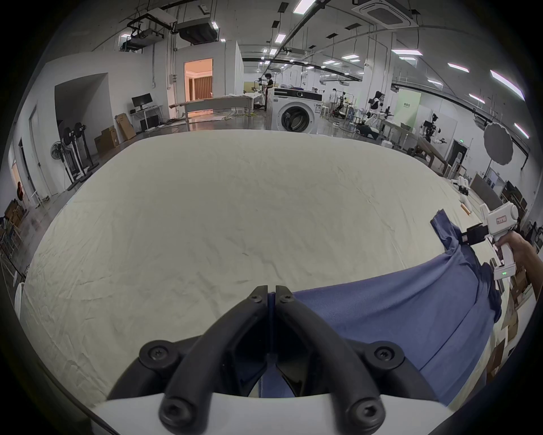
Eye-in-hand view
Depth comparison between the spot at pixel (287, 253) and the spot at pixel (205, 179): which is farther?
spot at pixel (205, 179)
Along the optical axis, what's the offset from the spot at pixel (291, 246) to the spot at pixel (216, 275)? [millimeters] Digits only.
-44
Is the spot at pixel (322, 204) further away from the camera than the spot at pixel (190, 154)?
no
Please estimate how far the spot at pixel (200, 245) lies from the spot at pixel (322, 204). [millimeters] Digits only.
236
